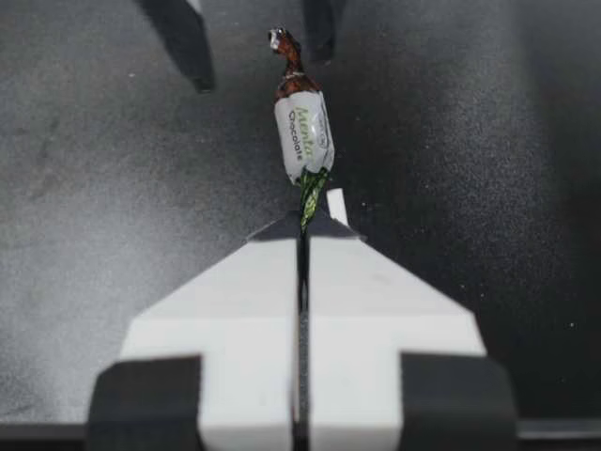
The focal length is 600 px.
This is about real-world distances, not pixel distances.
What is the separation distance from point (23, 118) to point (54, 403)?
0.197 meters

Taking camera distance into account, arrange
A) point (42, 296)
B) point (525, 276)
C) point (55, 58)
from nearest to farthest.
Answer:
point (525, 276) < point (42, 296) < point (55, 58)

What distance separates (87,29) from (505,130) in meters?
0.296

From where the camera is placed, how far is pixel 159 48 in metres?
0.414

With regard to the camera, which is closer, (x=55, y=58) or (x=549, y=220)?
(x=549, y=220)

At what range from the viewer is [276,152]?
378mm

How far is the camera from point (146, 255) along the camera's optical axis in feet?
1.221

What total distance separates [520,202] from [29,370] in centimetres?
31.0

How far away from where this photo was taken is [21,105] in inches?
16.51

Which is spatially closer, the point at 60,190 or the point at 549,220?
the point at 549,220

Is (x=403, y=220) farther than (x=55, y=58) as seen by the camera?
No

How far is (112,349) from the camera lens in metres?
0.359

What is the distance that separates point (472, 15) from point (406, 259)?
0.167 metres

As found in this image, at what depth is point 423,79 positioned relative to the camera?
376 mm

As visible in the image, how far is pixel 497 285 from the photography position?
0.334 metres

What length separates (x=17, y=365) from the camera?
0.367 metres

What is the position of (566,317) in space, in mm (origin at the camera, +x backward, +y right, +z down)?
(-324, 146, 45)

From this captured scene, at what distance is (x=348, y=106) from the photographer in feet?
1.242

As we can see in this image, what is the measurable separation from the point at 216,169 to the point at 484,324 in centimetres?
18.6

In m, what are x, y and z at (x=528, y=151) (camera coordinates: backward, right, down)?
(-0.353, 0.136, -0.049)

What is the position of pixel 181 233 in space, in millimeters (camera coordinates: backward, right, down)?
(-372, -72, 0)

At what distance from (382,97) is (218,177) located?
0.115 m

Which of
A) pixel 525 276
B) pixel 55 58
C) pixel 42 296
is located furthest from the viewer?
pixel 55 58
